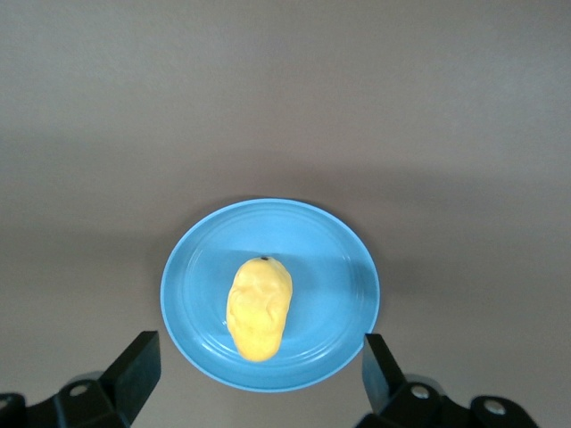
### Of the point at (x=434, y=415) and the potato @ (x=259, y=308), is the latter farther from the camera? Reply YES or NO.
YES.

